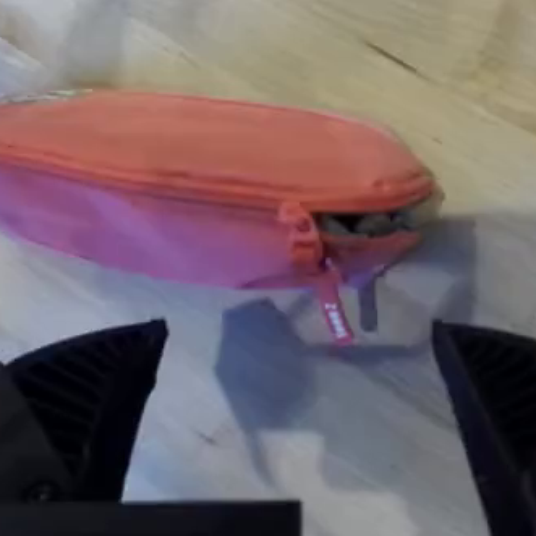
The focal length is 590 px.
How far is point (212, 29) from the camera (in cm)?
29.7
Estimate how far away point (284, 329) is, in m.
0.297
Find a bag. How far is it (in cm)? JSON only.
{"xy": [191, 190], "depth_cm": 20.8}
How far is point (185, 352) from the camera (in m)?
0.309
